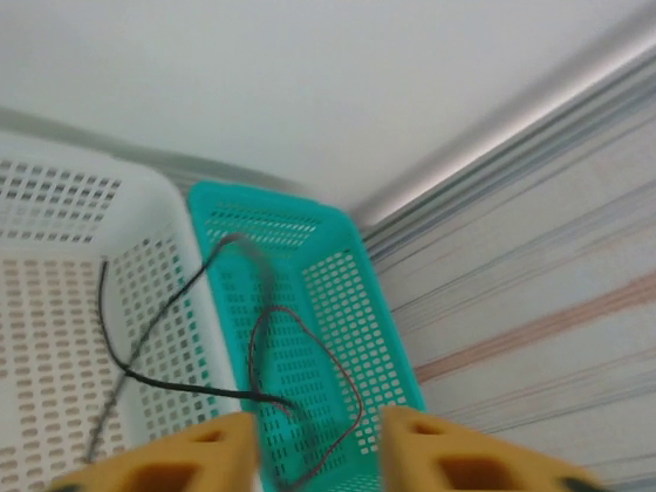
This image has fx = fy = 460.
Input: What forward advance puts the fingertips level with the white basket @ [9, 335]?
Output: 224 mm
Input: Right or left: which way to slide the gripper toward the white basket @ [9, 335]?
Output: left
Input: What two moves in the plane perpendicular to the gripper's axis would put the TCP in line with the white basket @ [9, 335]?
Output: 239 mm left; 137 mm down
